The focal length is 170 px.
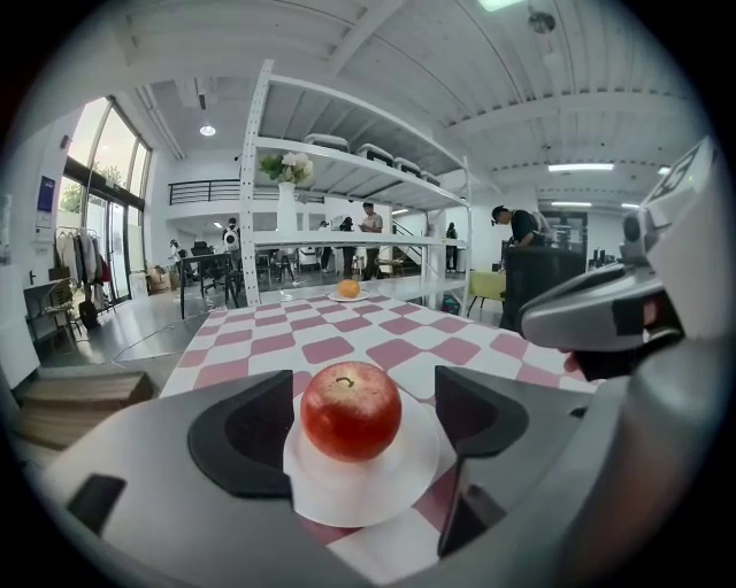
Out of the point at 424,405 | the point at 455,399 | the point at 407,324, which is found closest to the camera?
the point at 455,399

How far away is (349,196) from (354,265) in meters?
3.909

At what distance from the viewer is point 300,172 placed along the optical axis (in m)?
0.655

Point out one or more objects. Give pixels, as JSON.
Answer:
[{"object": "plain white round plate", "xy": [359, 492]}]

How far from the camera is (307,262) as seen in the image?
5805 mm

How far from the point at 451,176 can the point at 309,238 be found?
574.9 centimetres

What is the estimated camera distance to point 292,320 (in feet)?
1.407

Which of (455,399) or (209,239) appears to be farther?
(209,239)

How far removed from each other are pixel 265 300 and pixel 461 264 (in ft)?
19.925

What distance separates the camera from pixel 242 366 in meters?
0.232

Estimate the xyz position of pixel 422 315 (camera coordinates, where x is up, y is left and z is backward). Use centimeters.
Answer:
(-6.5, -14.6, -44.6)

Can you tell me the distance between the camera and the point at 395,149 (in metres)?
1.314

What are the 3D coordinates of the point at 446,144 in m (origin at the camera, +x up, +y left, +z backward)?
(2.383, -1.282, -2.166)

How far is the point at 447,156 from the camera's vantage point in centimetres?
135.6

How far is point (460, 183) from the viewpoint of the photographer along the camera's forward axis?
461.5 cm

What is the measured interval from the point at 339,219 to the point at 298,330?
6.121 meters

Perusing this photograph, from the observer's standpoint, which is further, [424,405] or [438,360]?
[438,360]

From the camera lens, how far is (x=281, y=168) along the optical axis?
616 millimetres
